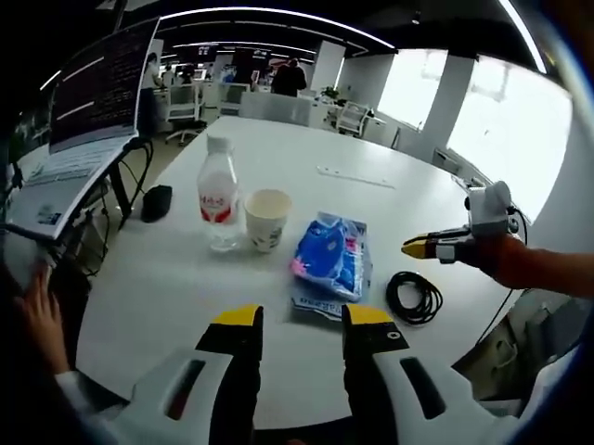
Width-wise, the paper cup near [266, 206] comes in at 5.3 centimeters.
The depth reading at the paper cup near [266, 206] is 28.6 centimeters.
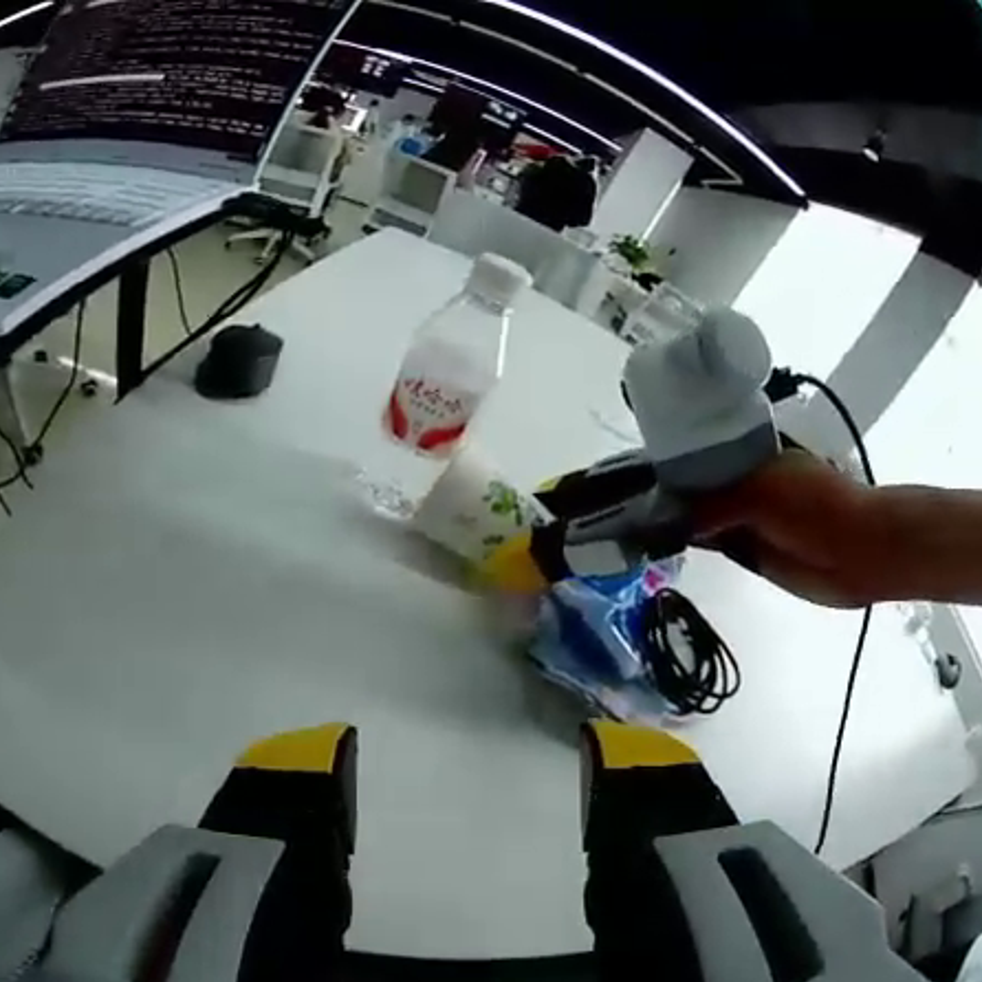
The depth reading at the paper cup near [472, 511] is 27.2 centimeters.
